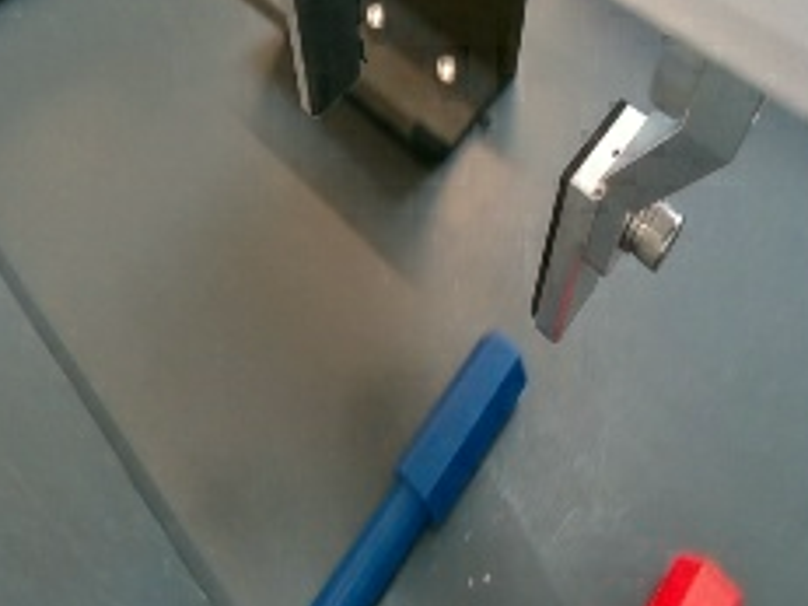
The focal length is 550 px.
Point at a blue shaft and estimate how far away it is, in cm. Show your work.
Pixel: (390, 537)
Endpoints: (352, 554), (390, 579)
Size in pixels = √((390 − 352)² + (579 − 554)²) = 45 px
True size ≈ 1.4 cm
Distance from the camera = focal length × true size ÷ size in pixels = 550 × 1.4 ÷ 45 = 17.1 cm
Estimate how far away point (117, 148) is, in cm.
27.9
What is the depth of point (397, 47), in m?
0.29
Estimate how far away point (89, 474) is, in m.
0.19
